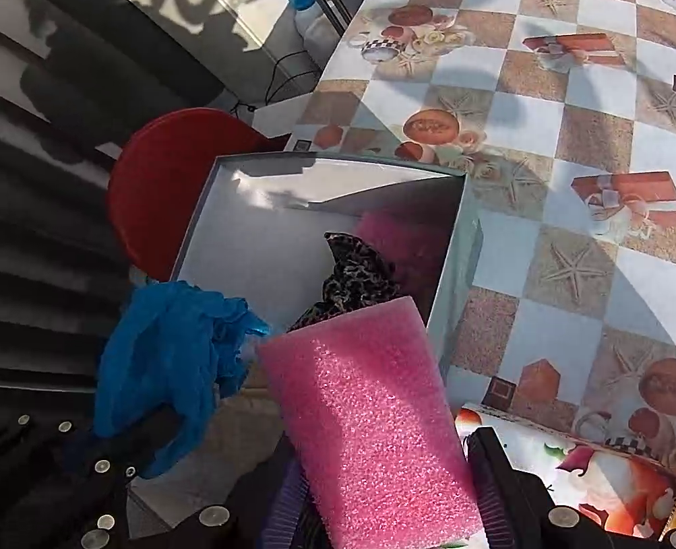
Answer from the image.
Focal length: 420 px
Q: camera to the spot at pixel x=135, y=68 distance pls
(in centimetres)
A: 96.3cm
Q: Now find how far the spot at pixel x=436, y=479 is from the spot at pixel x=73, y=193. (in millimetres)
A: 1155mm
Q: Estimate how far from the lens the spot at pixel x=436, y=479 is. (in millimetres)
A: 93mm
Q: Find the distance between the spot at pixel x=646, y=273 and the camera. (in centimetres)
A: 25.1cm
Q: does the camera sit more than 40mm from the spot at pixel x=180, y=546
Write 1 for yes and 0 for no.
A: 1
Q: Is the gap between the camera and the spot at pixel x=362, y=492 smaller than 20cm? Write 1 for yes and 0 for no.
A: 1
